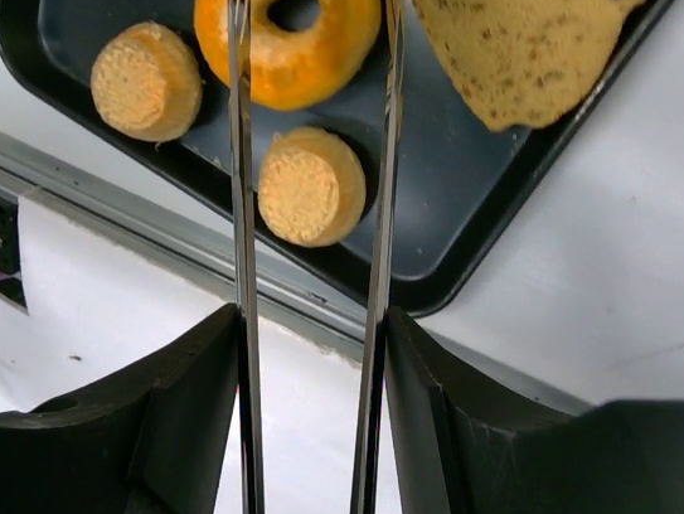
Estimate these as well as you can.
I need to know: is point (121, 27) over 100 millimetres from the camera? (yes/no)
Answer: yes
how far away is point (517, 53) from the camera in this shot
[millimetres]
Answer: 215 millimetres
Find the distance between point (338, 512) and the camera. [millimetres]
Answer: 407 millimetres
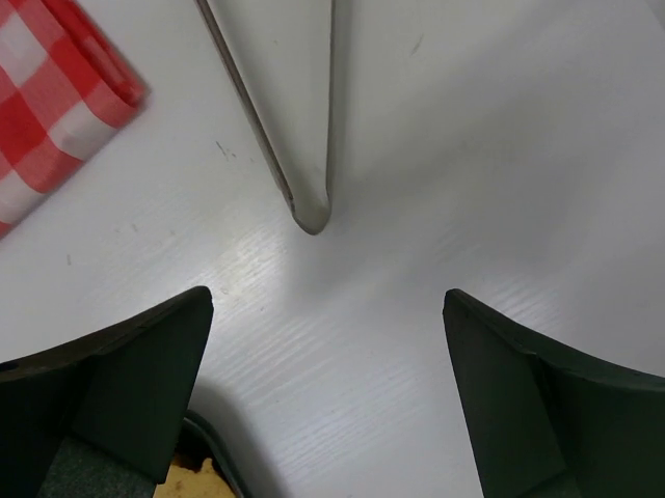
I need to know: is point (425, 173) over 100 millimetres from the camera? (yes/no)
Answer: yes
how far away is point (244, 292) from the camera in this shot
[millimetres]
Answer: 240 millimetres
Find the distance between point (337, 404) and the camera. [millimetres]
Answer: 246 millimetres
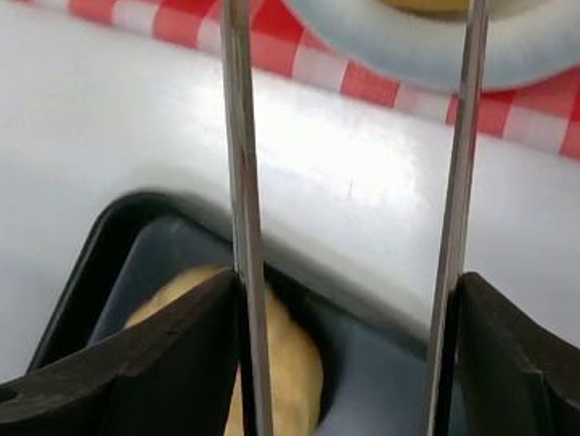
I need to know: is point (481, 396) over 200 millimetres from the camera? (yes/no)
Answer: no
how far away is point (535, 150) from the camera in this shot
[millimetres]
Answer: 303 millimetres
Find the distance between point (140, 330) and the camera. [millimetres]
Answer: 108 millimetres
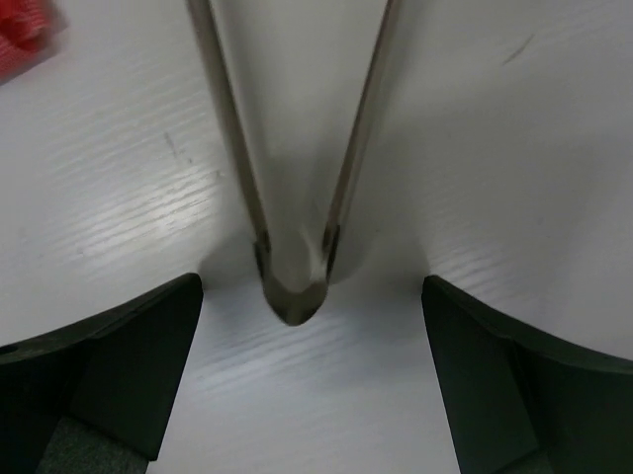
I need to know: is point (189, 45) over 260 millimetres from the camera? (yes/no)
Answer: no
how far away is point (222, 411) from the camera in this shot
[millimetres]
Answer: 168 millimetres
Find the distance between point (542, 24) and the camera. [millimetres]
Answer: 124 millimetres
